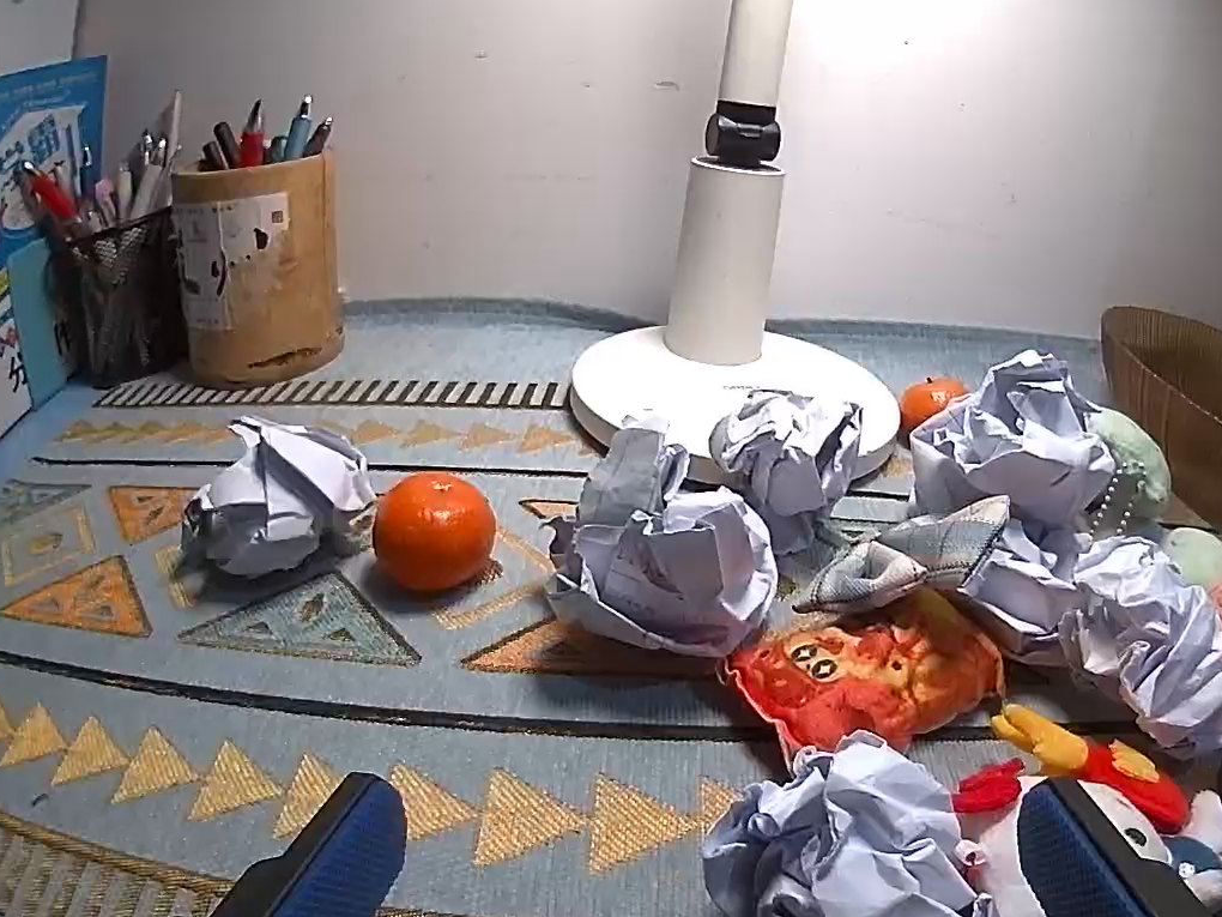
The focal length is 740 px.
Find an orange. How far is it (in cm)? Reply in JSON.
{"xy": [434, 530], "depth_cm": 21.1}
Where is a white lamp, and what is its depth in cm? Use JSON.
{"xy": [727, 368], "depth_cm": 35.4}
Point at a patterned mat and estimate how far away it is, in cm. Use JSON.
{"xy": [116, 728], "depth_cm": 16.1}
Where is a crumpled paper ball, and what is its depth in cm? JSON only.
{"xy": [859, 884], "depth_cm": 11.8}
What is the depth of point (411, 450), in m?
0.295
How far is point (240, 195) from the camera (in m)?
0.271
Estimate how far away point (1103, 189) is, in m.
0.374
